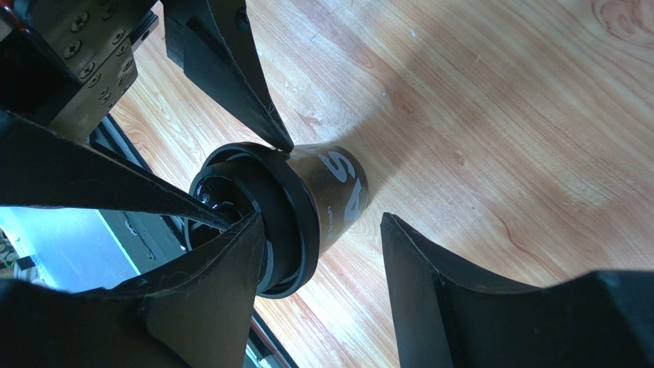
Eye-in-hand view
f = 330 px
Compute the depth of the lid seen at x=303, y=230 in camera coordinates. No need to be exact. Use a full sentence.
Answer: Measured from the camera, the lid seen at x=303, y=230 is 15 cm away.
What's the z-distance of pixel x=294, y=121 from the camera? No need to be exact. Use a full sentence.
Answer: From where the picture was taken, pixel x=294, y=121 is about 27 cm away.
For the log: distance between pixel x=136, y=260 and the lid seen at x=303, y=230? No need to be exact. Use a full sentence.
Answer: In the real scene, pixel x=136, y=260 and the lid seen at x=303, y=230 are separated by 41 cm, point to point.
Can you tell me which is farther away, pixel x=207, y=330 or pixel x=446, y=247? Use a full sentence.
Answer: Between pixel x=207, y=330 and pixel x=446, y=247, the object deeper in the scene is pixel x=446, y=247.
How far off is pixel x=136, y=260 from whoever took this picture? No need to be exact. Tell me briefly.
Answer: Looking through the camera, pixel x=136, y=260 is about 46 cm away.
